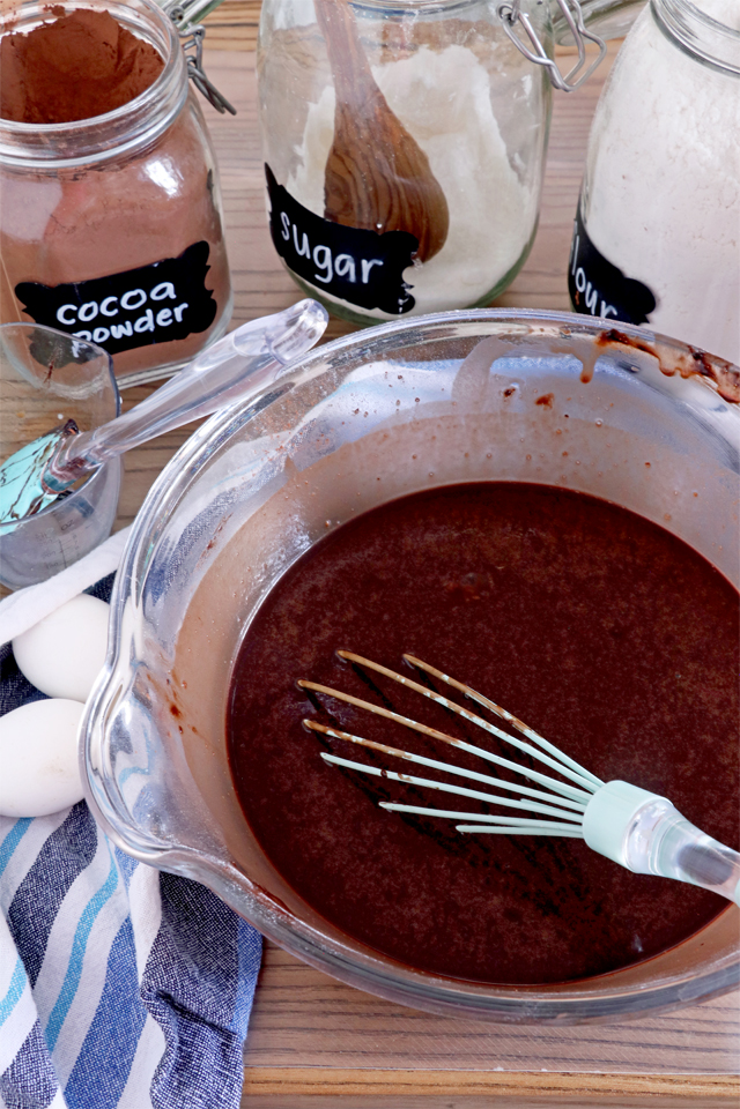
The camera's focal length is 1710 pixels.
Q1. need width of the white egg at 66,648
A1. 42 mm

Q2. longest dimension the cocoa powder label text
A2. 76 mm

